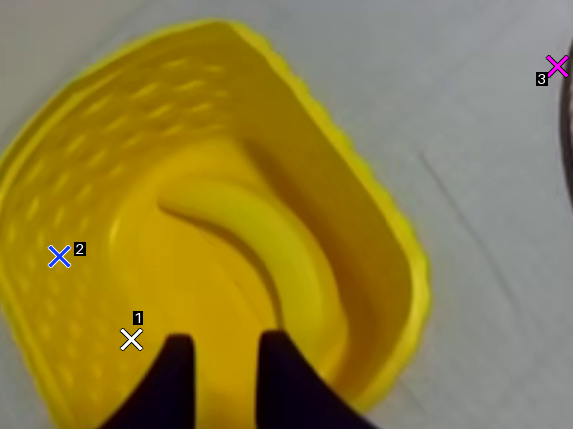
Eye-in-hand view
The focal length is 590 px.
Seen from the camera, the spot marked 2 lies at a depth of 13.5 inches.
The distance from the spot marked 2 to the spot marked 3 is 13.9 inches.
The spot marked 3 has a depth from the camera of 14.3 inches.
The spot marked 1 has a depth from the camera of 14.1 inches.
